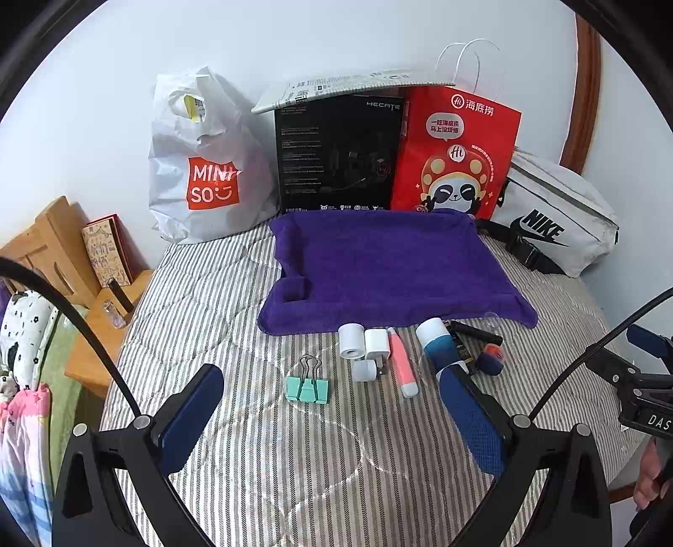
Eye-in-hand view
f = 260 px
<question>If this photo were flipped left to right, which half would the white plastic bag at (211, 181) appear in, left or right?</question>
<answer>Right.</answer>
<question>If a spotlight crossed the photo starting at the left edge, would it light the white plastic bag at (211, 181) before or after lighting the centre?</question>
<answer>Before.</answer>
